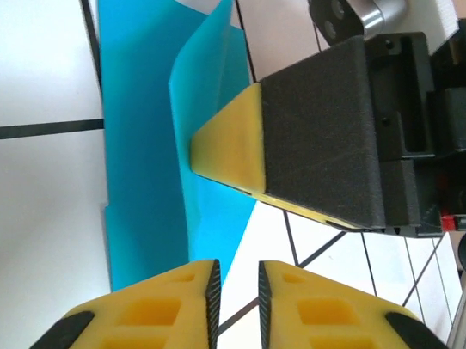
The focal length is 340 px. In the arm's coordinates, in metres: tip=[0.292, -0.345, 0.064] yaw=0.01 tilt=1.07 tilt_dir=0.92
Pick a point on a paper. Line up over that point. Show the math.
Paper: pixel (172, 217)
Spot straight below the gripper: (132, 269)
Offset right in the image ≈ 0.017 m
Offset up in the image ≈ 0.021 m
Image right, in the arm's axes = (cos(yaw), sin(yaw)) = (cos(0.01), sin(0.01)) = (1.000, 0.010)
Image up, in the arm's axes = (-sin(yaw), cos(yaw)) = (-0.010, 1.000)
Move = offset right × image right + offset up × image up = 0.017 × (1.000, 0.010) + 0.021 × (-0.010, 1.000) = (0.017, 0.021) m
New position = tip + move = (0.292, -0.345) + (0.017, 0.021) = (0.309, -0.324) m
Length of the move = √(0.017² + 0.021²) = 0.027 m
Already lined up (within 0.02 m)? 0.027 ≥ 0.02, so no
